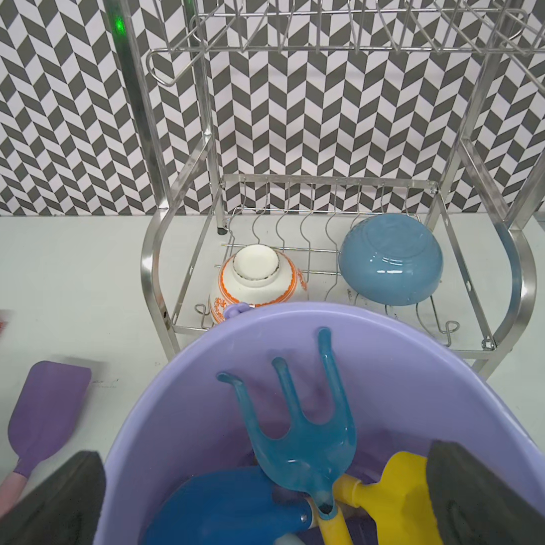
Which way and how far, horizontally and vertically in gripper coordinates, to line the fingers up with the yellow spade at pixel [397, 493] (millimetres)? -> The alignment correction needed for the yellow spade at pixel [397, 493] in the end effector's frame is 99 mm right and 132 mm down.
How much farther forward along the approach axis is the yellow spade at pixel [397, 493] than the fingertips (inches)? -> Something like 2.8 in.
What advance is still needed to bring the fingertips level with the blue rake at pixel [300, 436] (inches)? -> 3.6 in more.
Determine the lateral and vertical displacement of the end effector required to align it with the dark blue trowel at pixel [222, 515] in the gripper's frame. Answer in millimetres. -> It's 14 mm left and 131 mm down.
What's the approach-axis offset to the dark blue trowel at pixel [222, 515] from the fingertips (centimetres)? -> Approx. 5.7 cm.
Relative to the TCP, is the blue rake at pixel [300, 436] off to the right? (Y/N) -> Y.
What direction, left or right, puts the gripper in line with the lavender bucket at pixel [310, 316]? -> Should be right.
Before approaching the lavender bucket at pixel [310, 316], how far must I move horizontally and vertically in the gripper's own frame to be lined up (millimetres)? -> Move the gripper 40 mm right and 29 mm down.
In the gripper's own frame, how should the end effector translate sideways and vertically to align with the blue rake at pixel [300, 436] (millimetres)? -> The alignment correction needed for the blue rake at pixel [300, 436] in the gripper frame is 37 mm right and 108 mm down.
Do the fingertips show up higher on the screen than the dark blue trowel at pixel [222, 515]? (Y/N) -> Y.
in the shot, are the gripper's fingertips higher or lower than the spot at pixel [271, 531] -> The gripper's fingertips are higher in the shot.
